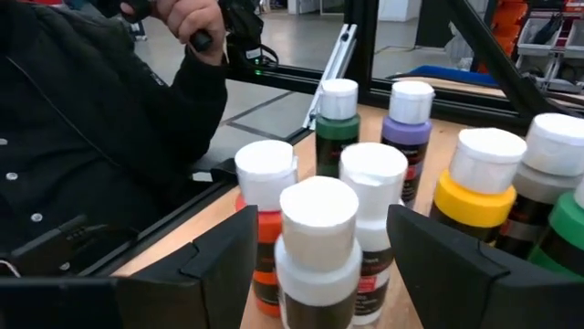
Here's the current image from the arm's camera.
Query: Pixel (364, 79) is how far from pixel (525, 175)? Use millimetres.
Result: 299 mm
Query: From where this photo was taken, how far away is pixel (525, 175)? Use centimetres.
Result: 15.0 cm
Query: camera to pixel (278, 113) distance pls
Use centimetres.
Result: 252.3 cm
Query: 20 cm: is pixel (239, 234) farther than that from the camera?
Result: No
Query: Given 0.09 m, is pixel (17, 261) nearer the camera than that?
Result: No
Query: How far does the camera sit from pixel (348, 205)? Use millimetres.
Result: 97 mm
